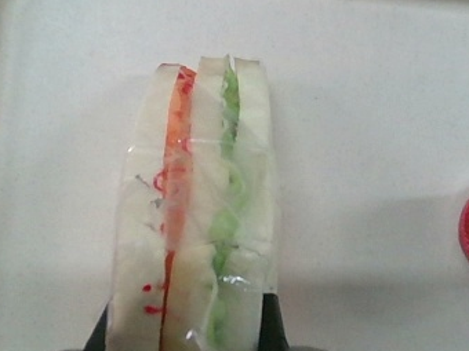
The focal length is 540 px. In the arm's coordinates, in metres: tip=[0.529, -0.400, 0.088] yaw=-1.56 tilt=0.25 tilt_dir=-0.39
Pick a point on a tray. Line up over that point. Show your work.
Tray: pixel (403, 79)
Spot straight below the gripper: (187, 297)
Gap right in the image ≈ 0.108 m
Gap up in the image ≈ 0.080 m
Image right, in the arm's axes = (cos(yaw), sin(yaw)) = (cos(-1.56), sin(-1.56)) = (0.011, -1.000)
Image up, in the arm's axes = (-sin(yaw), cos(yaw)) = (1.000, 0.011)
Move = gap right * image right + gap up * image up = 0.108 * (0.011, -1.000) + 0.080 * (1.000, 0.011) = (0.081, -0.107) m
New position = tip + move = (0.529, -0.400) + (0.081, -0.107) = (0.610, -0.507) m
Length of the move = sqrt(0.081^2 + (-0.107)^2) = 0.134 m
Lined up before moving (within 0.02 m)? 0.134 >= 0.02, so no
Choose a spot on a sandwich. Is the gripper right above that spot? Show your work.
Sandwich: pixel (195, 216)
Spot straight below the gripper: (187, 297)
Gap right in the image ≈ 0.000 m
Gap up in the image ≈ 0.028 m
Image right, in the arm's axes = (cos(yaw), sin(yaw)) = (cos(-1.56), sin(-1.56)) = (0.011, -1.000)
Image up, in the arm's axes = (-sin(yaw), cos(yaw)) = (1.000, 0.011)
Move = gap right * image right + gap up * image up = 0.000 * (0.011, -1.000) + 0.028 * (1.000, 0.011) = (0.028, 0.000) m
New position = tip + move = (0.529, -0.400) + (0.028, 0.000) = (0.557, -0.400) m
Length of the move = sqrt(0.028^2 + 0.000^2) = 0.028 m
Lined up (within 0.02 m)? 0.028 >= 0.02, so no
